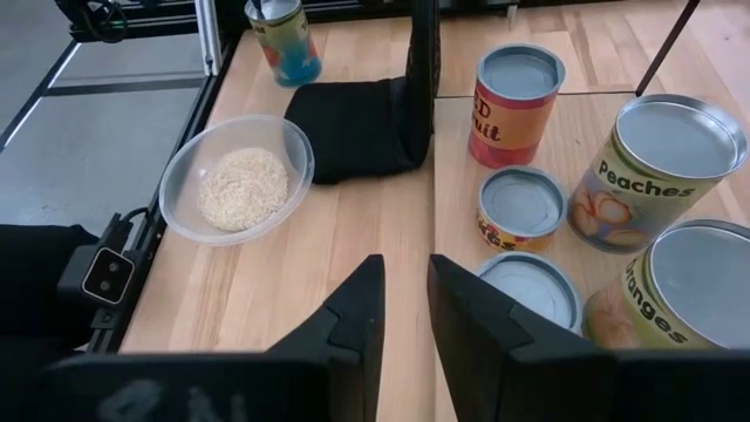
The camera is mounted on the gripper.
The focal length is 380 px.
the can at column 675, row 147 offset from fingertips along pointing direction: 125 mm.
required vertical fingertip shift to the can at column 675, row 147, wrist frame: Up: 13 mm.
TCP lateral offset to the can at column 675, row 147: Right: 168 mm.
